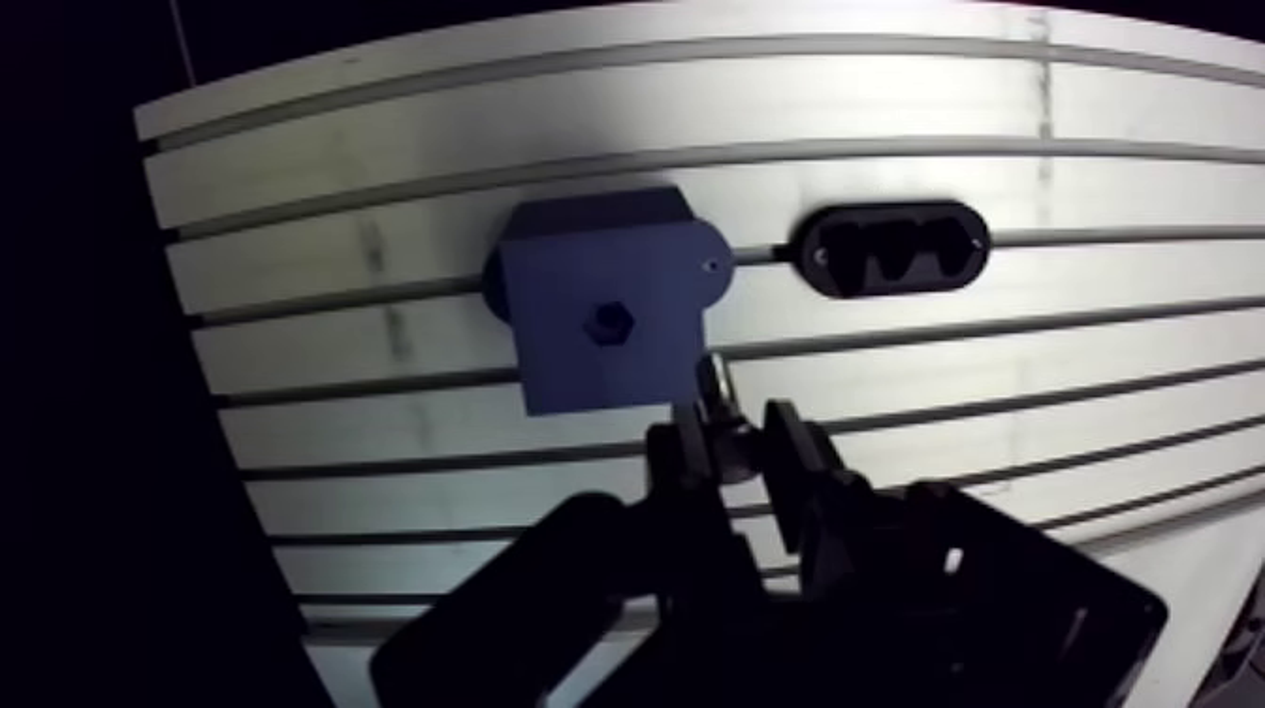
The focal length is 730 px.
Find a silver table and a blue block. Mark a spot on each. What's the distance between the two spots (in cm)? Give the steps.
Silver table: at (1055, 115), depth ≈ 30.5 cm
Blue block: at (563, 354), depth ≈ 28.4 cm
Offset in the image plane ≈ 27.8 cm
Depth offset = 30.5 - 28.4 = 2.1 cm
Straight-line distance = sqrt(offset in the image plane^2 + depth offset^2) = sqrt(27.8^2 + 2.1^2) = 27.9 cm
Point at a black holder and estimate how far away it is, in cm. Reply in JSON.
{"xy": [893, 247], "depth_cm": 30.8}
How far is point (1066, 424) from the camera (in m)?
0.381
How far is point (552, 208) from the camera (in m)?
0.310
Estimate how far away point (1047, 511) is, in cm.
40.7
